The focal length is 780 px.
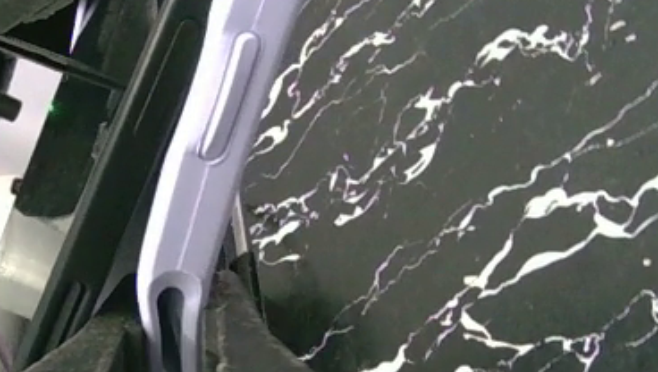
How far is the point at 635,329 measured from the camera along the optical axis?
0.314m

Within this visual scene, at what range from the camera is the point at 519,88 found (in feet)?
1.353

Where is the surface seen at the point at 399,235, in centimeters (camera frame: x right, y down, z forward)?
(3.6, 2.7, 42.8)

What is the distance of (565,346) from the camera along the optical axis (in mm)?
331

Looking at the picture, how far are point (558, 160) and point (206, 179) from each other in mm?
296

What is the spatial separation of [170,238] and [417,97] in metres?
0.371

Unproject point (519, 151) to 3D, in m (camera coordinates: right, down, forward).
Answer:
(0.090, -0.017, 0.394)

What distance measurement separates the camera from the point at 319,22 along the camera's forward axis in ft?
1.923

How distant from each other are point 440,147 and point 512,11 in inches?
3.31

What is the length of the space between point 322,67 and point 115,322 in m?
0.462

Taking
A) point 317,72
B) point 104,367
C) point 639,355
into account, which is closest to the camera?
point 104,367

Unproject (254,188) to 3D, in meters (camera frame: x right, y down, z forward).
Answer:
(-0.055, 0.002, 0.554)

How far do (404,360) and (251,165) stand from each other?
23.2 cm

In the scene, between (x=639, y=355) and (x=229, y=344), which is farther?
(x=639, y=355)

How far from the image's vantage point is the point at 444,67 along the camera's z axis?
18.22 inches

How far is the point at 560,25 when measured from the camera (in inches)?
16.20

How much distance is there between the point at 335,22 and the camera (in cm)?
57.2

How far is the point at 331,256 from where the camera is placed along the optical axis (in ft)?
1.511

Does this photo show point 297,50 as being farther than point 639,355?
Yes

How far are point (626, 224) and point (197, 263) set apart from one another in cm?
26.5

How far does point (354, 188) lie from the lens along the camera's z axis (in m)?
0.473

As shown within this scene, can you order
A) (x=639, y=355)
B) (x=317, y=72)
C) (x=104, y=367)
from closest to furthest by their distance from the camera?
(x=104, y=367) → (x=639, y=355) → (x=317, y=72)

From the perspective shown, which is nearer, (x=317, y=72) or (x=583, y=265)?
(x=583, y=265)
